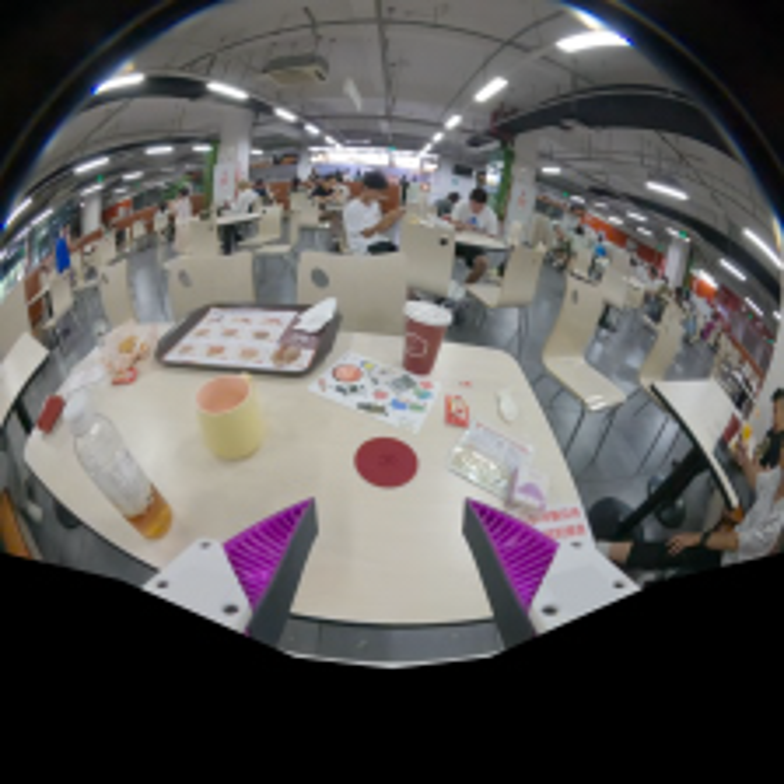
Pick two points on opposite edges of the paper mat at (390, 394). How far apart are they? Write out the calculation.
Actual size ≈ 21.7 cm
Edges: (325, 370), (430, 409)
Apparent size = √((430 - 325)² + (409 - 370)²) = 112 px
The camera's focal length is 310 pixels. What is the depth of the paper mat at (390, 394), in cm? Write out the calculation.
Distance = focal length × actual size / apparent size = 310 × 21.7 / 112 = 60.1 cm
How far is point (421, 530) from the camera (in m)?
0.353
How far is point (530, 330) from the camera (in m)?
2.883
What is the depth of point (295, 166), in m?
5.614
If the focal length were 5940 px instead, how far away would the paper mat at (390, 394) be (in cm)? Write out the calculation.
Distance = focal length × actual size / apparent size = 5940 × 21.7 / 112 = 1150.9 cm
